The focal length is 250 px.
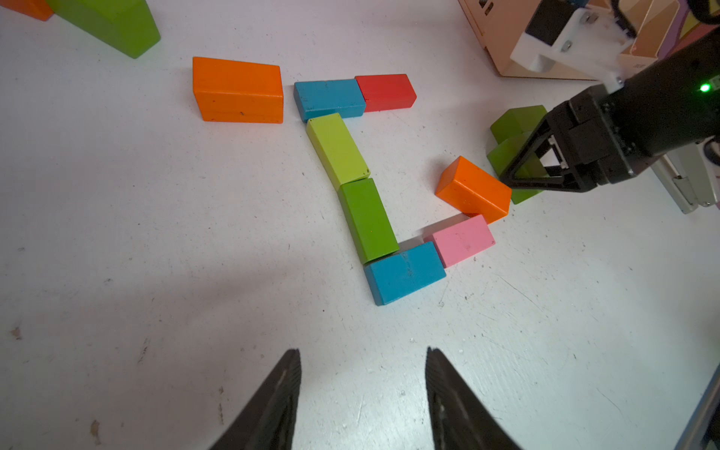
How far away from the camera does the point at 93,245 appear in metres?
0.15

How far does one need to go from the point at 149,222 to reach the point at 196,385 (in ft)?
0.32

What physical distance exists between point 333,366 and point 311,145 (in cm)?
16.2

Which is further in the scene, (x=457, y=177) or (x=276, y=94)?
(x=457, y=177)

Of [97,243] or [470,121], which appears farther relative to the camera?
[470,121]

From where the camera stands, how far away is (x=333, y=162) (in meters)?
0.20

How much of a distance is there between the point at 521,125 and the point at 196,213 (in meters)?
0.32

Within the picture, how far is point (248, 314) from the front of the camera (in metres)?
0.16

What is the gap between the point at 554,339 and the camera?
23.0cm

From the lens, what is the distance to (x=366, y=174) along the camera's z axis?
20.7 cm

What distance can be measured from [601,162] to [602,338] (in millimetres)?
171

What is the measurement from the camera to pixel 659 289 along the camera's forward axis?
0.978 feet

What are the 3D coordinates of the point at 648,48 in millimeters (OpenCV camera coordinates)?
(474, -266, 413)

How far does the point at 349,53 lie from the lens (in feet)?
0.88

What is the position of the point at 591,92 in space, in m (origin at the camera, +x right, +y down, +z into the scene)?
(0.167, -0.087, 0.182)

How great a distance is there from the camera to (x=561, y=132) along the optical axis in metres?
0.21

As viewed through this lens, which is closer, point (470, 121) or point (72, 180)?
point (72, 180)
